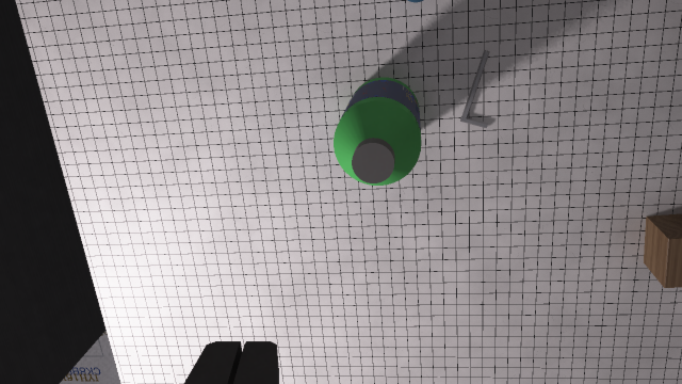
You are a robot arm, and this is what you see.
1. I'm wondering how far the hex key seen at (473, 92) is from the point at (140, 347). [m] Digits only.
0.49
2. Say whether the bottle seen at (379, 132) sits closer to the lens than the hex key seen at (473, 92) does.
Yep.
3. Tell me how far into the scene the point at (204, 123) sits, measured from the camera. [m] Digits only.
0.56
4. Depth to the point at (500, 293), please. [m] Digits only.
0.59
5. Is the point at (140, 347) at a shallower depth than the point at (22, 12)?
Nope.
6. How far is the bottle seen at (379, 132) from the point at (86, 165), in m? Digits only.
0.36
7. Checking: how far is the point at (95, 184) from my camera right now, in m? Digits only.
0.60
